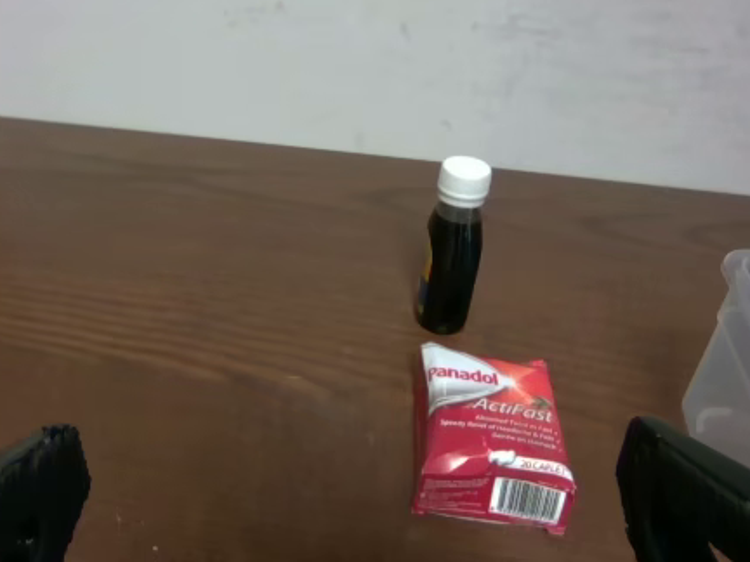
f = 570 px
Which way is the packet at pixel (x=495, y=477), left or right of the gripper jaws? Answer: right
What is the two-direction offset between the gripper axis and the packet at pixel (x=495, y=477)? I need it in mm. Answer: 70 millimeters right / 128 millimeters down
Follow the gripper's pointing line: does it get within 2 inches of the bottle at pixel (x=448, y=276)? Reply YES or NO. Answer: NO
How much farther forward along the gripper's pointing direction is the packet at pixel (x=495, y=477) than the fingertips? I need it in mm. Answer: ~109 millimeters
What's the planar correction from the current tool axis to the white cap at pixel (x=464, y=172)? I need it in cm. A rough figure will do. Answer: 7 centimeters right / 3 centimeters down
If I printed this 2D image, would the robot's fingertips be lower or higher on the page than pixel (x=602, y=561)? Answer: higher
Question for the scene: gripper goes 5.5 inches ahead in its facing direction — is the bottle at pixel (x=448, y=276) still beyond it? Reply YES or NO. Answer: YES
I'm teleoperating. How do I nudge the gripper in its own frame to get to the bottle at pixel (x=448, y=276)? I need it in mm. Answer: 67 millimeters right / 94 millimeters down / 233 millimeters forward
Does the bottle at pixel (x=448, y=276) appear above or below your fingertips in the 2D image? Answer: above
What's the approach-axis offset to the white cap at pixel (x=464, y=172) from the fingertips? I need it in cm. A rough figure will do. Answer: ~24 centimeters
